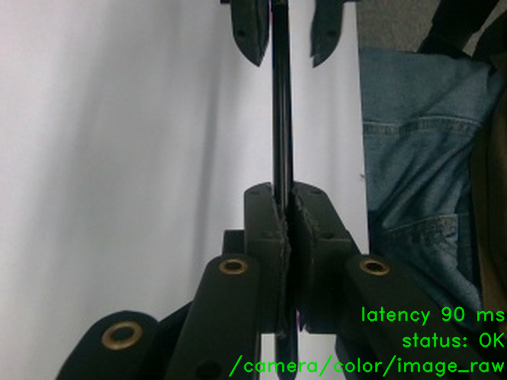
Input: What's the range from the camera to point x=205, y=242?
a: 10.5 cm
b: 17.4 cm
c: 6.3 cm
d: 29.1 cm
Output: b
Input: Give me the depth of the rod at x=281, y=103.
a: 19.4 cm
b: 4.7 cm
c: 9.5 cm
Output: c
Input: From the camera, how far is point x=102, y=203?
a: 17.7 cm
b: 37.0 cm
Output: a
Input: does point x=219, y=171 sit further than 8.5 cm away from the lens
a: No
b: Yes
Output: b
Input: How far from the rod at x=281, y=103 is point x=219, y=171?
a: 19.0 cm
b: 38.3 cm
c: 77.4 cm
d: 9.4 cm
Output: d
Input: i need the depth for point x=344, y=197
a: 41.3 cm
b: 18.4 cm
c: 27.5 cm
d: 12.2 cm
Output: b
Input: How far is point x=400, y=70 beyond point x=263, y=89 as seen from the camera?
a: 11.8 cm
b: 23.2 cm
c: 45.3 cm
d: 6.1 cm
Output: a
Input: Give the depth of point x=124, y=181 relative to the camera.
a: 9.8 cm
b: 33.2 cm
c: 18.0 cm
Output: c
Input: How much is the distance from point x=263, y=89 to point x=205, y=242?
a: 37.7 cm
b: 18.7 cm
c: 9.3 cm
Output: c
